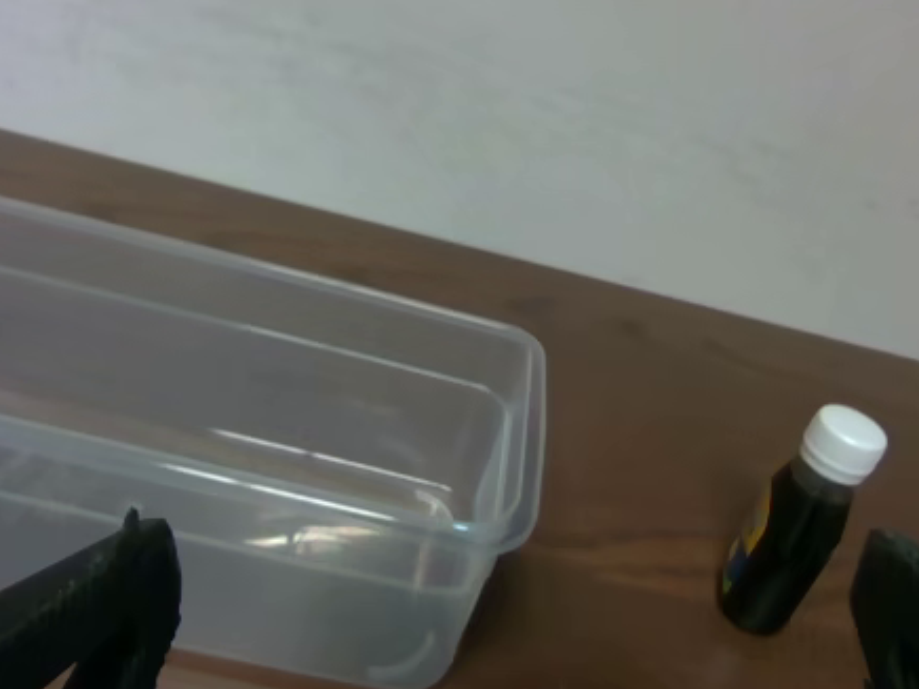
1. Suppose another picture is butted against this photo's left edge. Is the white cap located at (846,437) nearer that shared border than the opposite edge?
no
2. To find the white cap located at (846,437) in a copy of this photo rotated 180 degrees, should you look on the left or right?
left
